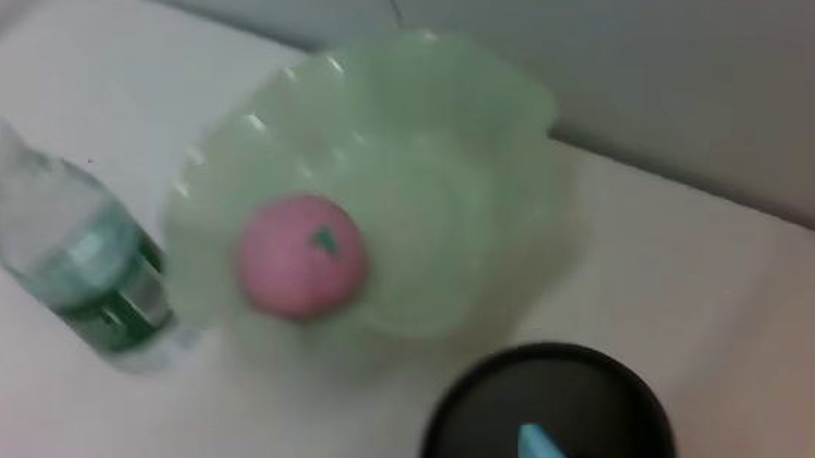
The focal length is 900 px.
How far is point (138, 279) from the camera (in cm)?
45.0
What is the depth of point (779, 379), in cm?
39.0
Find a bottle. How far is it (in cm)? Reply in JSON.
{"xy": [61, 234], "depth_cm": 41.7}
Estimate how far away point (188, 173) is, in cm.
52.3
